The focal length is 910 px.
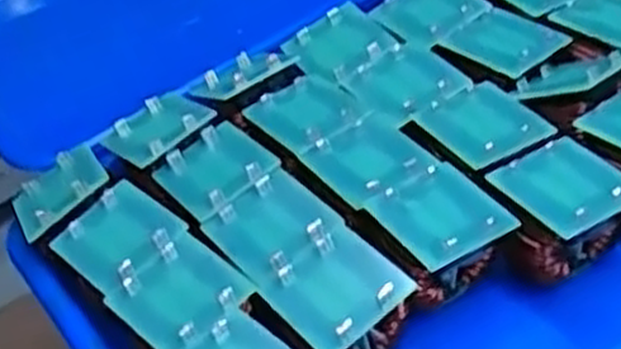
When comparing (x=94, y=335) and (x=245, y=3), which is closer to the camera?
(x=94, y=335)

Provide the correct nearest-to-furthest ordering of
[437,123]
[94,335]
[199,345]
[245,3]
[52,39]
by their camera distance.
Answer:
1. [199,345]
2. [94,335]
3. [437,123]
4. [52,39]
5. [245,3]

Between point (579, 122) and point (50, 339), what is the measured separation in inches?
47.05

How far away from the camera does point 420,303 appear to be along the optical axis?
1.233 ft

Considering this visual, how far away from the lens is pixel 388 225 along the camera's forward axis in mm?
376

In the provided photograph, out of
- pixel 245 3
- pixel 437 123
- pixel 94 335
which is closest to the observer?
pixel 94 335

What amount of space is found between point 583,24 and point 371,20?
0.349 ft

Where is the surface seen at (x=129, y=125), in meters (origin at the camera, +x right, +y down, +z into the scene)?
(-0.090, -0.025, 0.454)

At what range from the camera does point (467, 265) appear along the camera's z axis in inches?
15.30

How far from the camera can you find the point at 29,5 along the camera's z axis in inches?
27.26

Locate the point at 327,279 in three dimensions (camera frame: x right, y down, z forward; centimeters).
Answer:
(0.7, 4.2, 35.9)

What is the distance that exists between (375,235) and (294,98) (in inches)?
4.07

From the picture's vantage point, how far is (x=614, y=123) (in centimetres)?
39.8

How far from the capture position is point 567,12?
46.4cm

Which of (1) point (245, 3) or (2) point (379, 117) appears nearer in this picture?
(2) point (379, 117)

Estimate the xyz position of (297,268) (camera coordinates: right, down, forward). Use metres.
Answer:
(-0.005, 0.038, 0.365)

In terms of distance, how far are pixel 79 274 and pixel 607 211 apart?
8.67 inches

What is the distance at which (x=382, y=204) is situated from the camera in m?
0.383

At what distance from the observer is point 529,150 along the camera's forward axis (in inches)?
15.65

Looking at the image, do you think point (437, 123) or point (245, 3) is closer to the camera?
point (437, 123)

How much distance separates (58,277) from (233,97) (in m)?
0.121

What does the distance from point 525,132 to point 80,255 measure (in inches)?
7.97

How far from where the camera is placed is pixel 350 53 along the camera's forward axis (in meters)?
0.468
